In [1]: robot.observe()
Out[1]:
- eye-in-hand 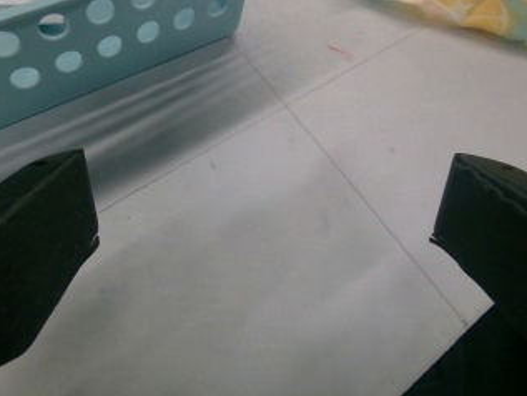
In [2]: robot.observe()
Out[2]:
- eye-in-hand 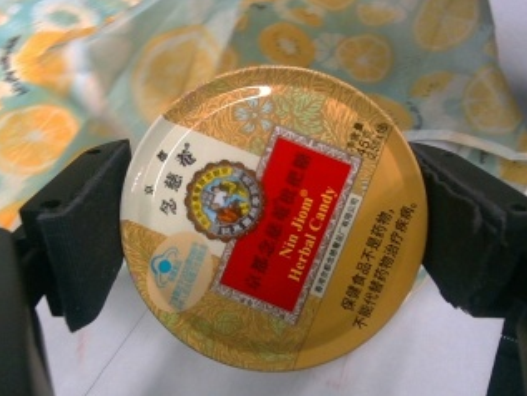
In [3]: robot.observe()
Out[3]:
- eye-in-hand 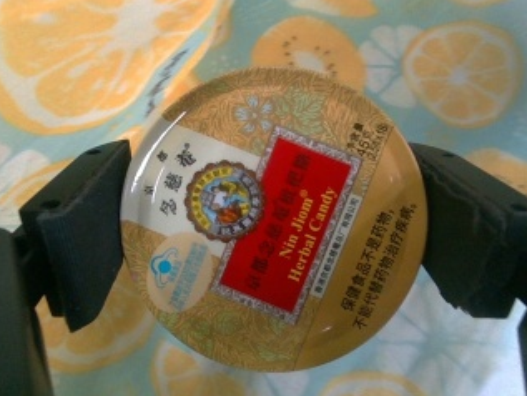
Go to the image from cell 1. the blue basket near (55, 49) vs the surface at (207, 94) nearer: the blue basket near (55, 49)
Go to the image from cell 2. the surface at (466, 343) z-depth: 24 cm
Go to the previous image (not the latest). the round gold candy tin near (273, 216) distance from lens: 8 cm
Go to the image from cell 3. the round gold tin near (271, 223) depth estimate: 8 cm
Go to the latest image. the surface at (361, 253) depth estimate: 8 cm
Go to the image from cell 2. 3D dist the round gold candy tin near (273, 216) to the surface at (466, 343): 23 cm
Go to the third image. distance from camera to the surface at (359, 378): 12 cm
